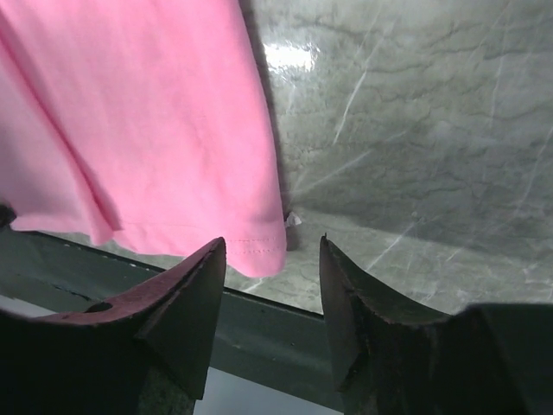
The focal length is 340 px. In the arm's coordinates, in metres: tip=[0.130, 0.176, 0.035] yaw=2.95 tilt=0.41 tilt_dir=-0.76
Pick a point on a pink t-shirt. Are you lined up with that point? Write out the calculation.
Pink t-shirt: at (136, 143)
Spot straight below the gripper: (292, 209)
Offset right in the picture: about -0.085 m
Offset up in the picture: about 0.024 m
Picture right, in the arm's axes = (cos(yaw), sin(yaw)) = (cos(2.95), sin(2.95)) = (-0.982, 0.190)
Picture up, in the arm's axes = (-sin(yaw), cos(yaw)) = (-0.190, -0.982)
Move = offset right * picture right + offset up * picture up = -0.085 * (-0.982, 0.190) + 0.024 * (-0.190, -0.982) = (0.079, -0.040) m
Target = tip + move = (0.130, 0.176) + (0.079, -0.040) = (0.209, 0.136) m
Length of the move = sqrt(0.079^2 + (-0.040)^2) = 0.089 m
Lined up (within 0.02 m)? 0.089 >= 0.02, so no
